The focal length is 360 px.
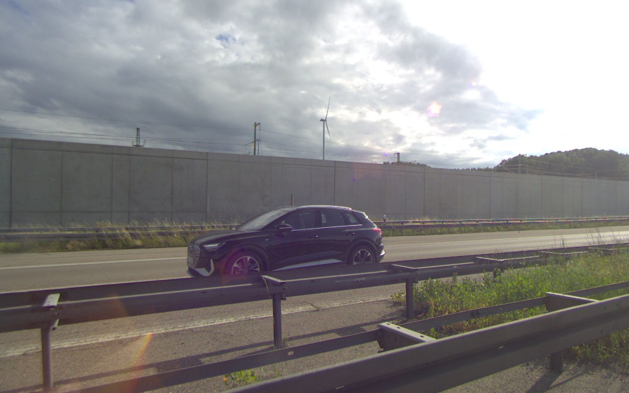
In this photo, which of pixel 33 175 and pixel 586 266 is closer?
pixel 586 266

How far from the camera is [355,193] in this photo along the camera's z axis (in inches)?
1182

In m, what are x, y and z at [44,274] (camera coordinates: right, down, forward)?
(-6.10, 1.70, 8.23)

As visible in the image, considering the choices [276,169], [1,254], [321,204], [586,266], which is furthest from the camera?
[321,204]

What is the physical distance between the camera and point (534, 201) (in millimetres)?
43393

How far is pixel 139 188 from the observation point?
2202 cm

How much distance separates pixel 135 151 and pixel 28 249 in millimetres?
8774

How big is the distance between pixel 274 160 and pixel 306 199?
12.5ft

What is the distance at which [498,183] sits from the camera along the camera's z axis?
39.8 m

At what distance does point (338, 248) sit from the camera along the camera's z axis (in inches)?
312

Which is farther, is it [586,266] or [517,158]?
[517,158]

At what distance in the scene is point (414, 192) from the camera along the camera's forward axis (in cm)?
3337

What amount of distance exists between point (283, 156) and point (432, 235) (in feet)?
39.4

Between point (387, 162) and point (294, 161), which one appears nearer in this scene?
point (294, 161)

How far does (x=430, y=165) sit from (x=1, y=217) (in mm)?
31579

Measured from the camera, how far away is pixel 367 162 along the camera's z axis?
3067 centimetres

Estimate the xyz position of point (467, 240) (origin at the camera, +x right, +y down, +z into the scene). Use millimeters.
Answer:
(7391, 2049, 17286)

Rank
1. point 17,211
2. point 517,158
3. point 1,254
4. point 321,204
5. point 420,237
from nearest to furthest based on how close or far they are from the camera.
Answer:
point 420,237, point 1,254, point 17,211, point 321,204, point 517,158

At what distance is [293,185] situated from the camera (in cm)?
2713

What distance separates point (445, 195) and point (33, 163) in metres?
32.2

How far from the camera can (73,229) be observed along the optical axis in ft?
54.0

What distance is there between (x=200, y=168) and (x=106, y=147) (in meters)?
5.41

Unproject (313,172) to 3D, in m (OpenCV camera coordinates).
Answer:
(-0.07, -1.78, 27.99)
